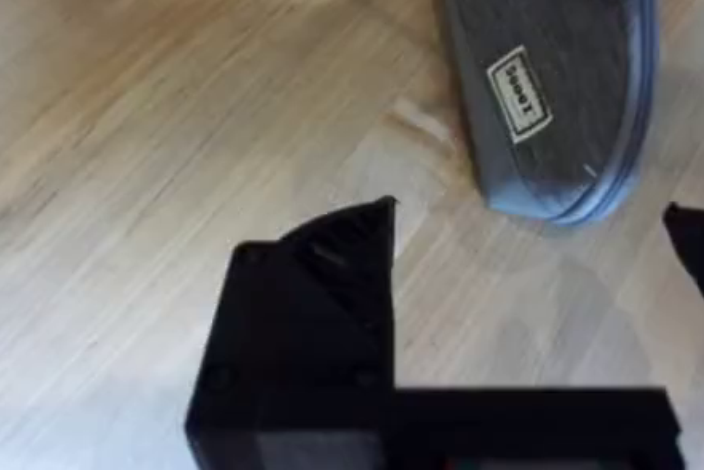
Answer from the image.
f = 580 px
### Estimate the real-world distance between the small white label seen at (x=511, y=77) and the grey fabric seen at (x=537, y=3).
approx. 32 mm

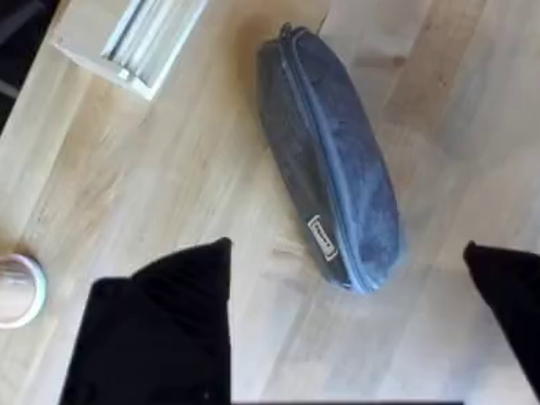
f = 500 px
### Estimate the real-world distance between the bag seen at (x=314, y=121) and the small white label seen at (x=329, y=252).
approx. 106 mm

